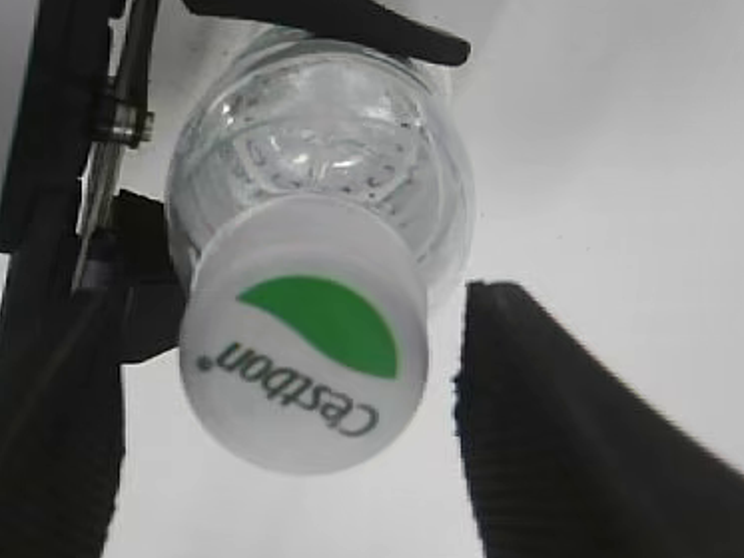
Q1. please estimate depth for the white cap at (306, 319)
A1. around 11.7 cm

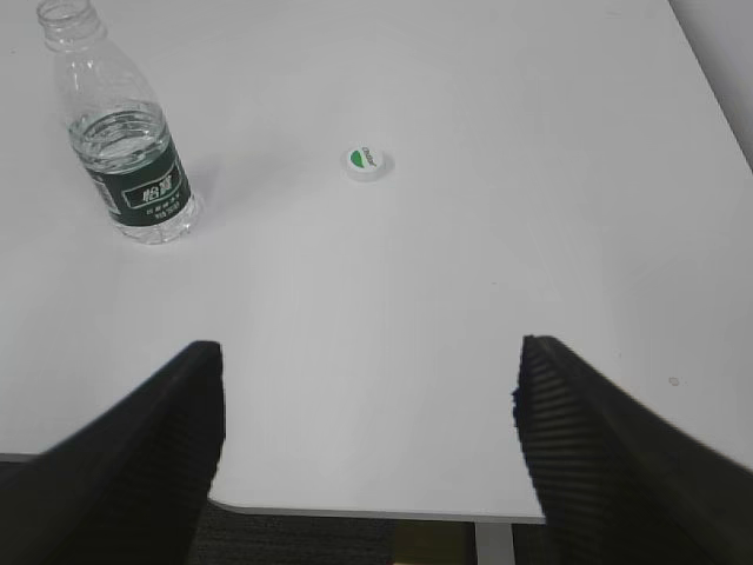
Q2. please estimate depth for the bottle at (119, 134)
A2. around 35.3 cm

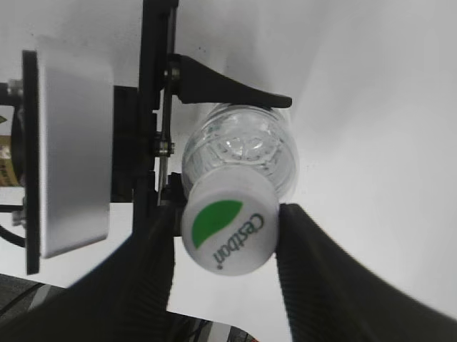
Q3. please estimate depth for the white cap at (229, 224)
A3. around 10.8 cm

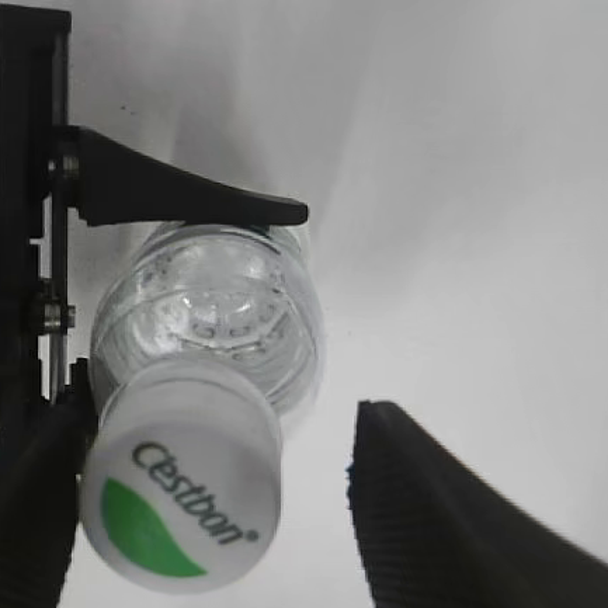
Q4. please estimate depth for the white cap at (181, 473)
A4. around 10.3 cm

